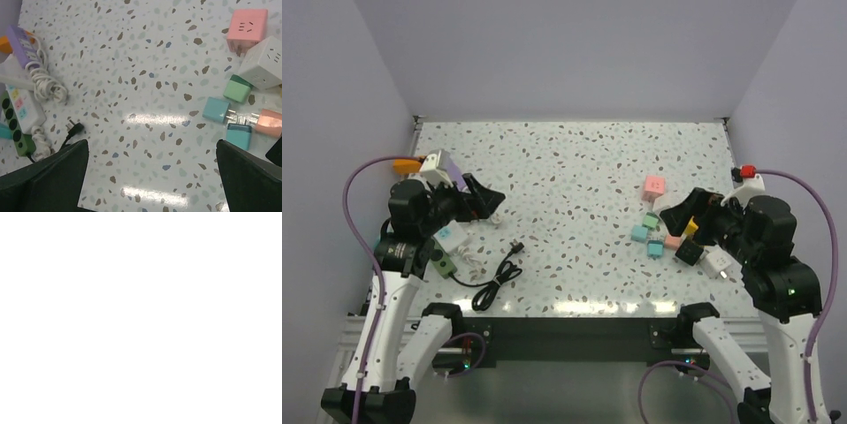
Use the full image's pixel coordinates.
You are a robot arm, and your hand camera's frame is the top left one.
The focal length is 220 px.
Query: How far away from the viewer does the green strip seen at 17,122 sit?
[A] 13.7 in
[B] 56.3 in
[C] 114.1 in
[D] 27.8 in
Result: D
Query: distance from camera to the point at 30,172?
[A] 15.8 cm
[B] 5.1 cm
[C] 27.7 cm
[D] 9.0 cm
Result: D
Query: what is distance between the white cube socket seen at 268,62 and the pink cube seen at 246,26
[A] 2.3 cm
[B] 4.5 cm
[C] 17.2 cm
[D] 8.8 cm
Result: D
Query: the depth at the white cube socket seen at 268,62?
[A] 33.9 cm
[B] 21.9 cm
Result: A
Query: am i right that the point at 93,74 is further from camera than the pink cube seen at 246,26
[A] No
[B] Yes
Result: B
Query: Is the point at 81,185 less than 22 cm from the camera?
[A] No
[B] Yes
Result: B
